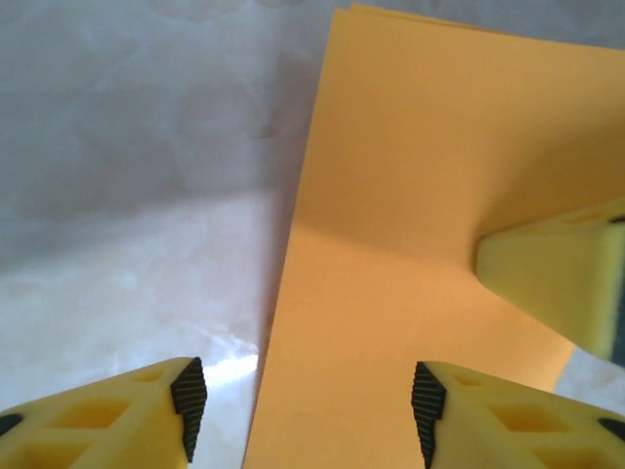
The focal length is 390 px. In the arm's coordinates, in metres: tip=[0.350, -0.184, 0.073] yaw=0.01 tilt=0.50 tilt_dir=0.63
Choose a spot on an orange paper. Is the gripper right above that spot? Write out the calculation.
Orange paper: pixel (454, 134)
Where the gripper would land: (244, 300)
Offset right in the image: about 0.053 m
Offset up in the image: about 0.060 m
Image right, in the arm's axes = (cos(yaw), sin(yaw)) = (cos(0.01), sin(0.01)) = (1.000, 0.010)
Image up, in the arm's axes = (-sin(yaw), cos(yaw)) = (-0.010, 1.000)
Move = offset right * image right + offset up * image up = 0.053 * (1.000, 0.010) + 0.060 * (-0.010, 1.000) = (0.052, 0.061) m
Target = tip + move = (0.350, -0.184) + (0.052, 0.061) = (0.402, -0.123) m
Distance to move = sqrt(0.052^2 + 0.061^2) = 0.080 m
Lined up (within 0.02 m)? 0.080 >= 0.02, so no
